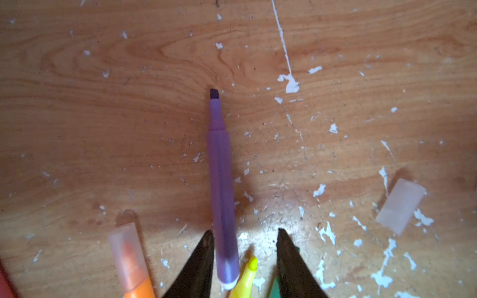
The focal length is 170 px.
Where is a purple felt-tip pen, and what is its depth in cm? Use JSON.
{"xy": [221, 185], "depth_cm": 10.9}
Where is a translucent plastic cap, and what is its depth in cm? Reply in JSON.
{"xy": [126, 245], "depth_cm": 10.9}
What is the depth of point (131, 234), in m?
0.112
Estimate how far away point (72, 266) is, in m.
0.113
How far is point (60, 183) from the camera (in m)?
0.111
